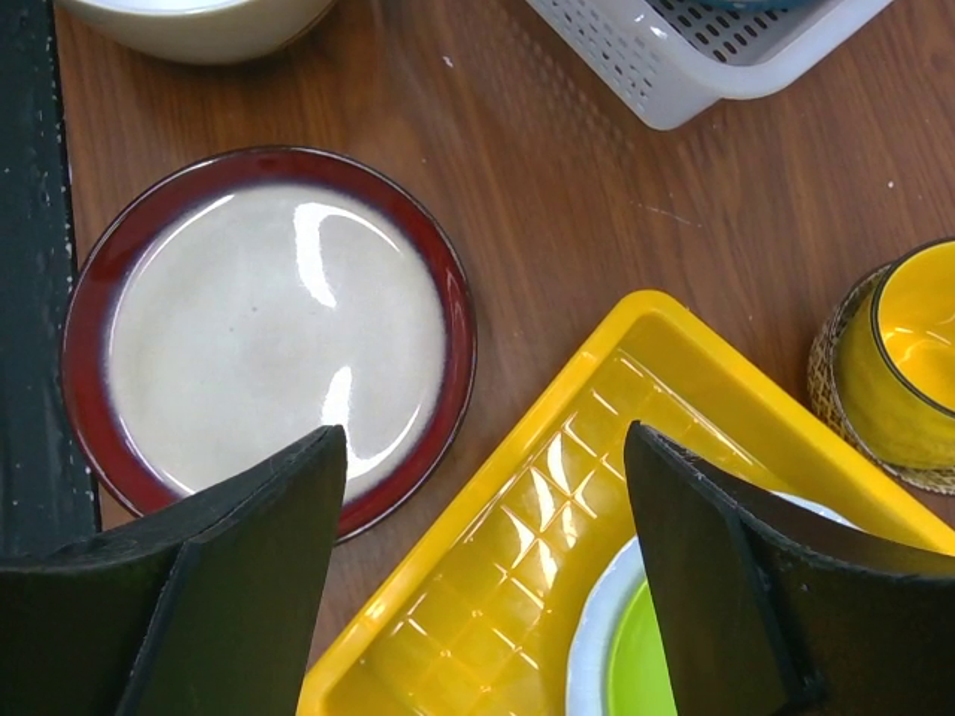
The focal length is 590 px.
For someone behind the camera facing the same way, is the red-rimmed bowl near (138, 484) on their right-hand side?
no
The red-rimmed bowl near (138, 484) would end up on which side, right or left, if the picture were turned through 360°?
left
